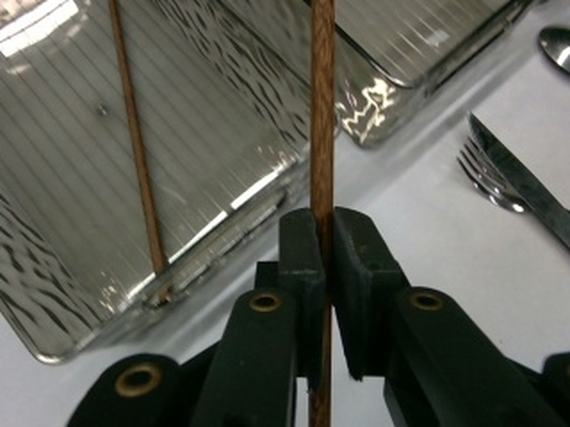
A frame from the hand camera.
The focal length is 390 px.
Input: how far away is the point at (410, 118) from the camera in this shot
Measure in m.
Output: Looks like 0.246 m.
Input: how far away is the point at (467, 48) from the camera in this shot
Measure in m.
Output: Looks like 0.191 m.
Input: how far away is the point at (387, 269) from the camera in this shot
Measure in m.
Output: Looks like 0.070 m.
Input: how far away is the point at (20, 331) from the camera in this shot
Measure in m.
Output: Looks like 0.144 m.
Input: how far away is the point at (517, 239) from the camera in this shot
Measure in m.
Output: Looks like 0.236 m.
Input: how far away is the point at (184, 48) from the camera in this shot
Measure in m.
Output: Looks like 0.263 m.
